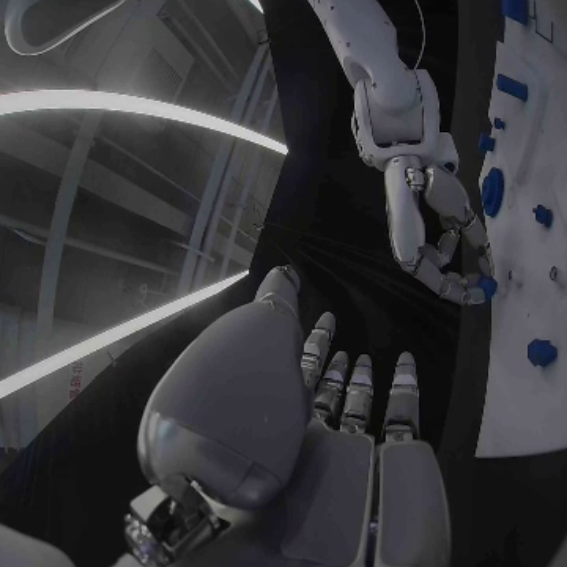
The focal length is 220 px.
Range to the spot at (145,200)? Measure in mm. approximately 1938mm
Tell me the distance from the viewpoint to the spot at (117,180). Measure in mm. approximately 1658mm
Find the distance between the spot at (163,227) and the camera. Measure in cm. approximately 214.3cm
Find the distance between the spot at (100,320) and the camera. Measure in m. approximately 1.843m
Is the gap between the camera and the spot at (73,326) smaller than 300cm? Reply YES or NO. YES
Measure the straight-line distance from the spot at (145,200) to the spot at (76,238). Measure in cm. approximately 81.2cm
